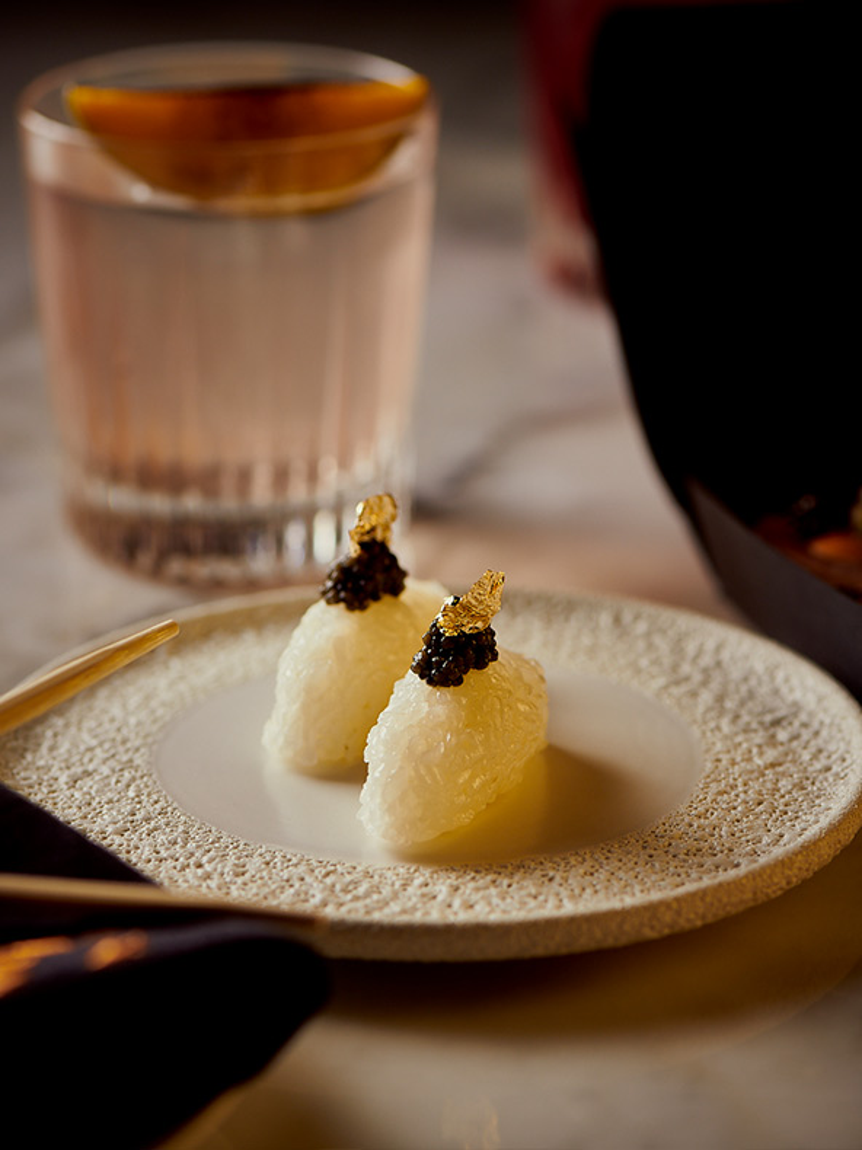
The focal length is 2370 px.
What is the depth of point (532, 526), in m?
0.52
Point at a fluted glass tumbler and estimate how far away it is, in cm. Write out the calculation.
Location: (229, 297)
Opposite edges: (224, 581), (233, 44)
Size in pixels = √((233 − 224)² + (581 − 44)²) = 537 px
Physical size ≈ 10.6 cm
Distance from the camera = focal length × physical size ÷ size in pixels = 2370 × 10.6 ÷ 537 = 46.8 cm
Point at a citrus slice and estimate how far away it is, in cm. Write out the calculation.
Location: (249, 134)
Opposite edges: (80, 125), (404, 131)
Size in pixels = √((404 − 80)² + (131 − 125)²) = 324 px
Physical size ≈ 6.2 cm
Distance from the camera = focal length × physical size ÷ size in pixels = 2370 × 6.2 ÷ 324 = 45.4 cm
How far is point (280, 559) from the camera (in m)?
0.48
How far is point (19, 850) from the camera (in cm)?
33.7
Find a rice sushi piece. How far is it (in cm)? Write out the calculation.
Location: (348, 652)
Opposite edges: (302, 772), (395, 504)
Size in pixels = √((395 − 302)² + (772 − 504)²) = 284 px
Physical size ≈ 4.5 cm
Distance from the camera = focal length × physical size ÷ size in pixels = 2370 × 4.5 ÷ 284 = 37.6 cm
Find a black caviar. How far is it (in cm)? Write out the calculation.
Location: (364, 577)
Opposite edges: (321, 597), (398, 562)
Size in pixels = √((398 − 321)² + (597 − 562)²) = 85 px
Physical size ≈ 1.4 cm
Distance from the camera = focal length × physical size ÷ size in pixels = 2370 × 1.4 ÷ 85 = 39.0 cm
